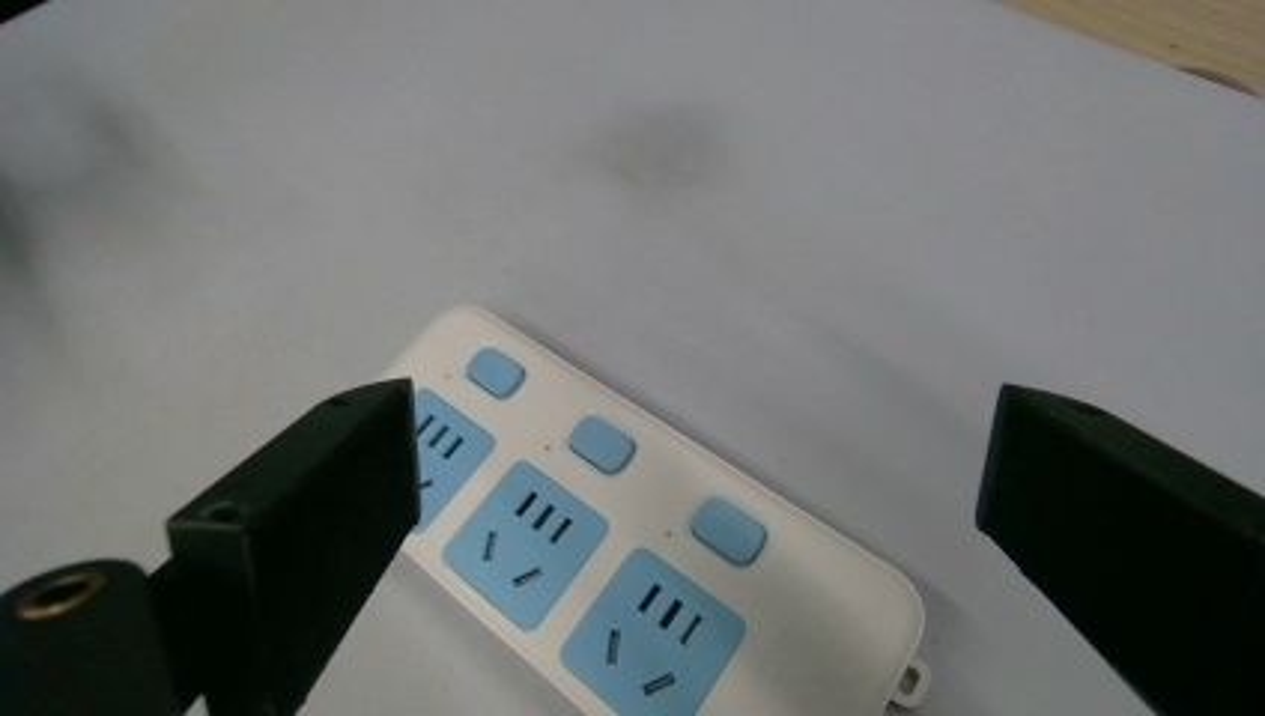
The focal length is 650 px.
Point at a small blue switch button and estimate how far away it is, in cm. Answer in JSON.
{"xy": [726, 529], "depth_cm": 16.2}
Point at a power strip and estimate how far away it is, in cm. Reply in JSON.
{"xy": [681, 601], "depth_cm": 15.6}
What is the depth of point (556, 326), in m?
0.24
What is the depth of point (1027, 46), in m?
0.26
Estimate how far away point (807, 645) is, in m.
0.15
